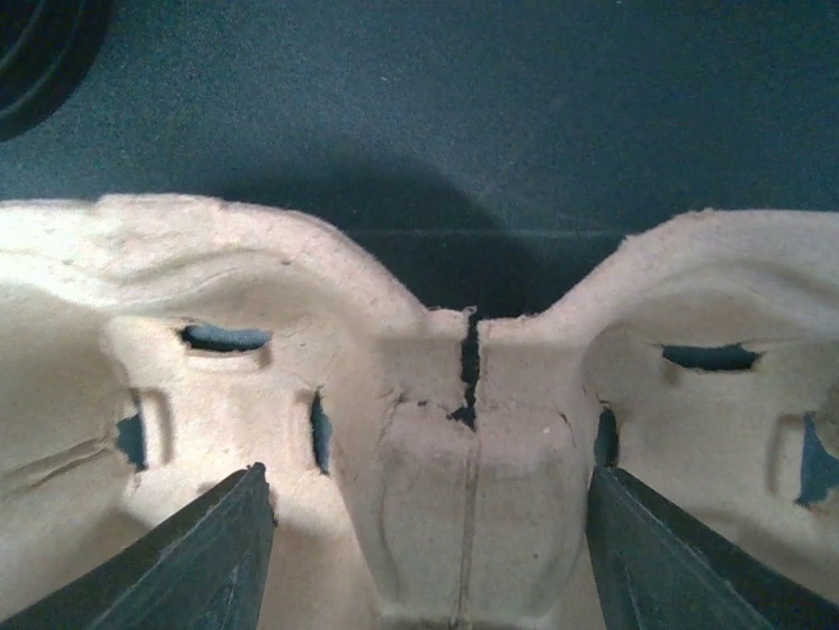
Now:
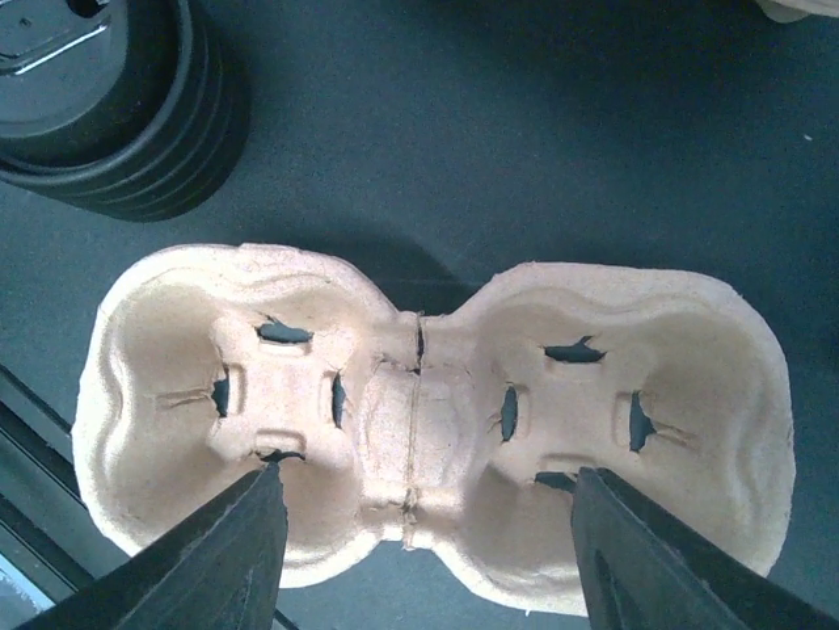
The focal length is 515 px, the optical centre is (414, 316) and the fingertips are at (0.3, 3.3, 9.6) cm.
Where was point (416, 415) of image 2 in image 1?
[474, 505]
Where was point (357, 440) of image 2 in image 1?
[364, 537]
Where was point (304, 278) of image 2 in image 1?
[239, 259]
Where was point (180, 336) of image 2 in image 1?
[41, 361]
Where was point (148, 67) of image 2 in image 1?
out of view
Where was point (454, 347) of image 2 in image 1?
[536, 369]
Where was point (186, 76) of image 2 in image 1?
out of view
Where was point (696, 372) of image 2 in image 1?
out of view
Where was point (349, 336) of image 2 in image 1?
[330, 334]
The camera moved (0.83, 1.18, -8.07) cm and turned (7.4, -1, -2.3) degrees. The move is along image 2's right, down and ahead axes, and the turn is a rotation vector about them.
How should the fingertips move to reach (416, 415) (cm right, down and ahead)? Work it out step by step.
In image 1: (474, 505)
Lens distortion: small
Without the rotation = (474, 505) rotated by (-7.4, 1, 2.3) degrees = (477, 588)
Shift in y = 588 - 415 = 173 px
Pixels from centre = 588 - 316 = 272 px
Depth = (focal length * move down - pixels from centre * move ahead) / shift = (515 * 1.18 - 272 * (-8.07)) / 173 = (607.7 - (-2195.04)) / 173 = 2802.74 / 173 = 16.2 cm
Right of the camera = (x - centre x) * depth / focal length = (416 - 414) * 16.2 / 515 = 0.1 cm
Down from the camera = (y - centre y) * depth / focal length = (415 - 316) * 16.2 / 515 = 3.1 cm
Offset = (right, down, depth) - fingertips = (0.1, 3.1, 16.2) - (0.3, 3.3, 9.6) = (-0.2, -0.2, 6.6) cm
If I closed now, would that point be between the fingertips? no
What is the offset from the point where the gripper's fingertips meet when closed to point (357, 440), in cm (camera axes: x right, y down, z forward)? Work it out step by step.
In image 1: (364, 537)
Lens distortion: small
Without the rotation = (364, 537) rotated by (-7.4, 1, 2.3) degrees = (359, 618)
Shift in y = 618 - 440 = 178 px
Pixels from centre = 618 - 316 = 302 px
Depth = (focal length * move down - pixels from centre * move ahead) / shift = (515 * 1.18 - 302 * (-8.07)) / 178 = (607.7 - (-2437.14)) / 178 = 3044.84 / 178 = 17.1 cm
Right of the camera = (x - centre x) * depth / focal length = (357 - 414) * 17.1 / 515 = -1.9 cm
Down from the camera = (y - centre y) * depth / focal length = (440 - 316) * 17.1 / 515 = 4.1 cm
Offset = (right, down, depth) - fingertips = (-1.9, 4.1, 17.1) - (0.3, 3.3, 9.6) = (-2.2, 0.8, 7.5) cm
If I closed now, would that point be between the fingertips? no
